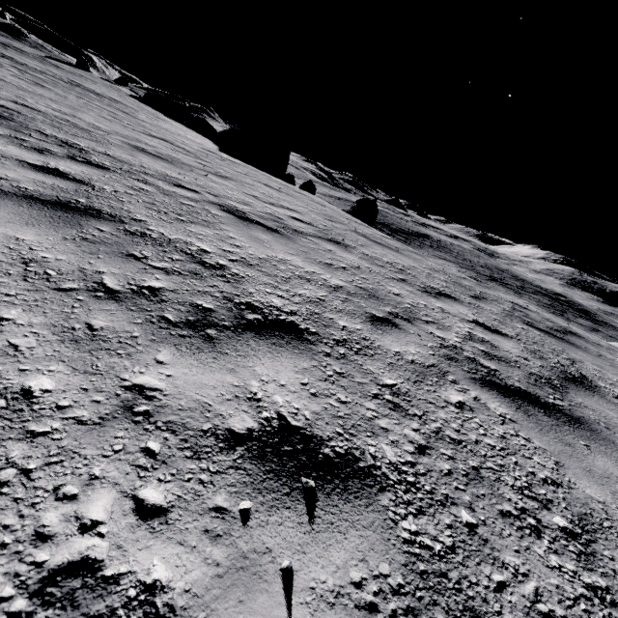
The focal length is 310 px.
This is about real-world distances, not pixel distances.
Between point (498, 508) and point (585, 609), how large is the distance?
39 cm

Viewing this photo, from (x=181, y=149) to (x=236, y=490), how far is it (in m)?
11.3

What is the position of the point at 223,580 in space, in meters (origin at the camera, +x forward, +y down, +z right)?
(0.89, 0.78, -0.24)

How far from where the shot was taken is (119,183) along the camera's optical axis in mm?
3988

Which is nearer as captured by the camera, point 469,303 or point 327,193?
point 469,303

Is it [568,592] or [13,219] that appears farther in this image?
[13,219]

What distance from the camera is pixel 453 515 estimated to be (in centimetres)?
138

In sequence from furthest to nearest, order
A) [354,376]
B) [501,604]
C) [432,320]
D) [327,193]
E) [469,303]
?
[327,193]
[469,303]
[432,320]
[354,376]
[501,604]

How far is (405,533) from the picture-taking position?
1215 mm

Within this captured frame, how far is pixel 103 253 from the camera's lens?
2.27 metres

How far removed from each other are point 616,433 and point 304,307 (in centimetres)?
308

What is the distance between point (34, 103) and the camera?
23.3 feet

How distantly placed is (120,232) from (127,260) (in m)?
0.57

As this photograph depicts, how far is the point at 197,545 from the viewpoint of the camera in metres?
0.94

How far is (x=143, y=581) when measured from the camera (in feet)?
2.70

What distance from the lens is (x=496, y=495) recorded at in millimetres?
1577

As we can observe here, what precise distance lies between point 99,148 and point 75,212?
384cm

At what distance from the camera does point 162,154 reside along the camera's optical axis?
295 inches

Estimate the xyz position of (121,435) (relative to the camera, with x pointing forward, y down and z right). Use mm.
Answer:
(1145, 467, -696)

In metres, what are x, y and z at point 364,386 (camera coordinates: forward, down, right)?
(2.00, 0.50, 0.36)

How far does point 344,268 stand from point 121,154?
4.74m

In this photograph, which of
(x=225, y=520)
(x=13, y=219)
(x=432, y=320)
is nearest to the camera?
(x=225, y=520)

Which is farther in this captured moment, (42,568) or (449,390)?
(449,390)
